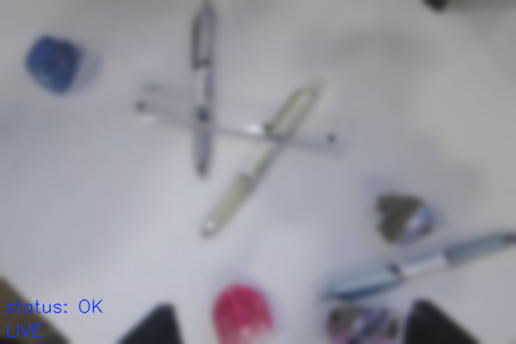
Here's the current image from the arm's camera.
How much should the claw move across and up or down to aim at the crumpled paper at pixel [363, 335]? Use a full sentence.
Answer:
The planar move that aligns the end effector with the crumpled paper at pixel [363, 335] is 2.0 inches to the right and 5.2 inches down.
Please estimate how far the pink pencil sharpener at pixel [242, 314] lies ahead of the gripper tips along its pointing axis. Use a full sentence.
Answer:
Moving straight along its axis, the tool tip reaches the level of the pink pencil sharpener at pixel [242, 314] after 7.0 inches.
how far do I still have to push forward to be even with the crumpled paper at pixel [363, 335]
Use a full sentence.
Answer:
The forward offset of the crumpled paper at pixel [363, 335] from the gripper's fingertips along the gripper's axis is 6.3 inches.
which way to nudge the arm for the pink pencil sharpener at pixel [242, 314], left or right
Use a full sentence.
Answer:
To grasp the pink pencil sharpener at pixel [242, 314], the jaws have to slide left.
